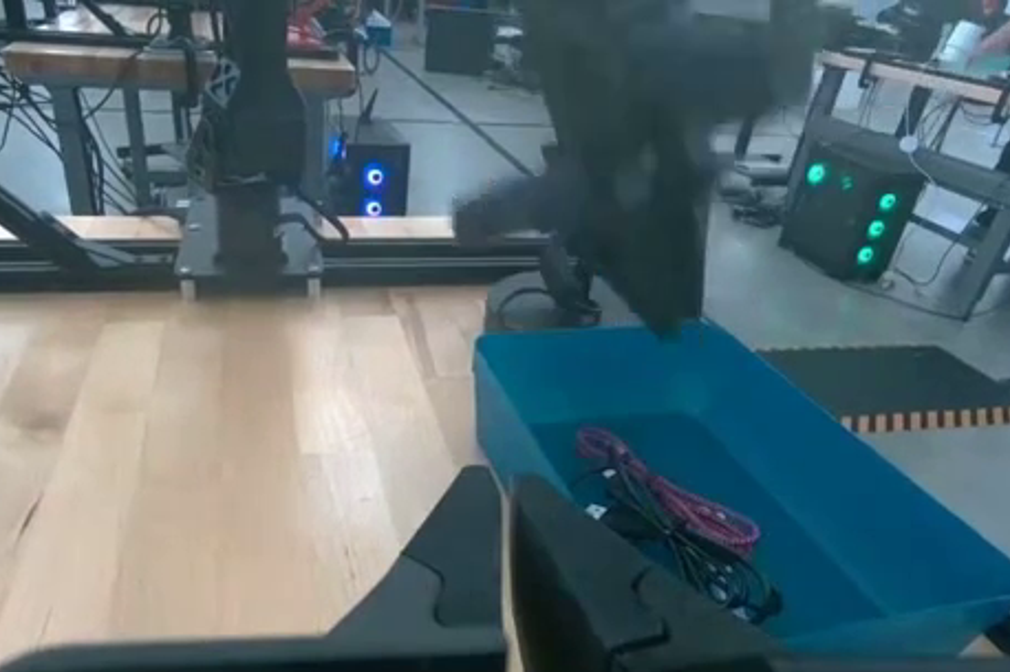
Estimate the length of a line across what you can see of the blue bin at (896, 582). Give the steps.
Actual size: about 29.5 cm
Edge pixels: (489, 335), (991, 624)
Apparent size = sqrt((991 - 489)^2 + (624 - 335)^2) = 579 px
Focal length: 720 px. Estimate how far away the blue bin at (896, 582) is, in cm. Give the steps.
Distance from the camera = focal length * actual size / apparent size = 720 * 29.5 / 579 = 36.7 cm
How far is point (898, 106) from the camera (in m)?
3.56
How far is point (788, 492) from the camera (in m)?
0.44
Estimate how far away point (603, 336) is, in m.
0.49
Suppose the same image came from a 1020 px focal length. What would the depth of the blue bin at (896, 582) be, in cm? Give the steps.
Distance from the camera = focal length * actual size / apparent size = 1020 * 29.5 / 579 = 52.0 cm
